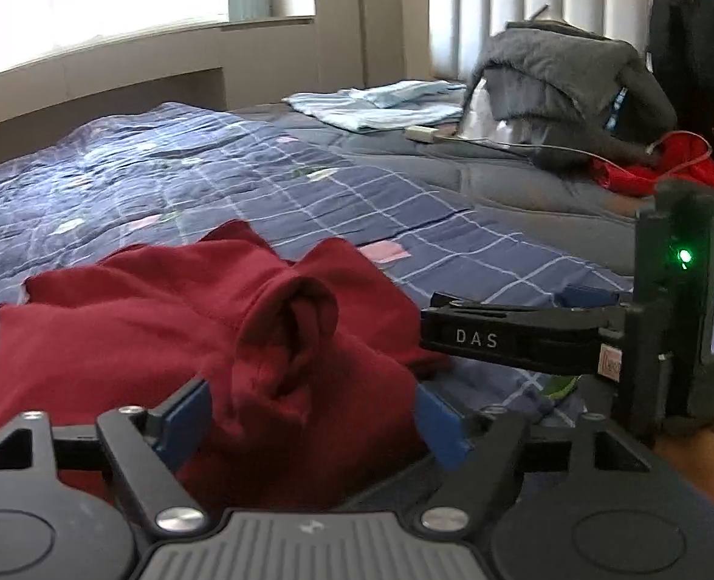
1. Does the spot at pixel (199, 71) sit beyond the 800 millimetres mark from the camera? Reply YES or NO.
YES.
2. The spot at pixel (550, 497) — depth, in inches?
2.5 inches.
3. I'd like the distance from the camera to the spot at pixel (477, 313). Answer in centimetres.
20.4 centimetres.
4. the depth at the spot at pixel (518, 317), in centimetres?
19.1 centimetres.
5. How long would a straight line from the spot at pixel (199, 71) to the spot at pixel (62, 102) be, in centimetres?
64.3 centimetres.
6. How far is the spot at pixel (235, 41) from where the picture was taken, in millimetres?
1744 millimetres.
